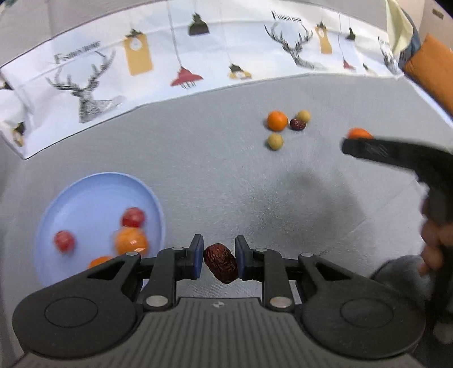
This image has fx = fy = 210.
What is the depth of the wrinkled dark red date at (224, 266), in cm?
13.2
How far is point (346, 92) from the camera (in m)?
0.454
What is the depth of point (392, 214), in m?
0.248
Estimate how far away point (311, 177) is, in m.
0.292
